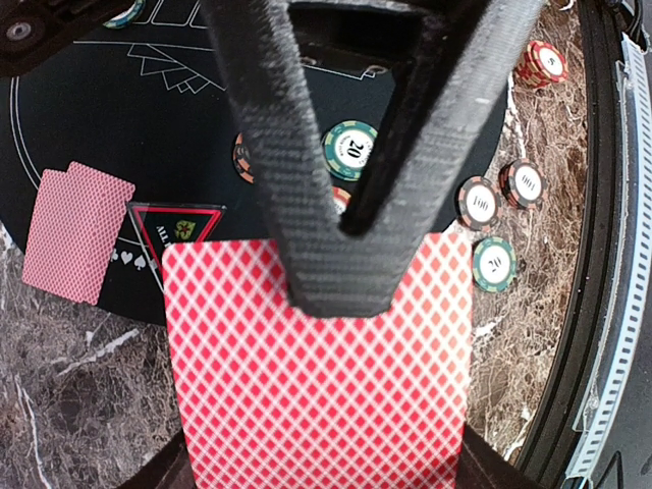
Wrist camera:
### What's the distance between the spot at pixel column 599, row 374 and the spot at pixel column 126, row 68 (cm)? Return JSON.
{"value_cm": 48.4}

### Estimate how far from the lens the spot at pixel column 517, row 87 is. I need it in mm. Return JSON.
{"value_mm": 246}

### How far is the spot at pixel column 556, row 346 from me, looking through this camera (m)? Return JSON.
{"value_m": 0.239}

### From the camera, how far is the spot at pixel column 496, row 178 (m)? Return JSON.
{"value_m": 0.239}

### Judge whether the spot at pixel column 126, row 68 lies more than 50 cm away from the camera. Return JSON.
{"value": false}

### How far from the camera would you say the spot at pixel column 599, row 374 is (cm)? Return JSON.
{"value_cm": 23.8}

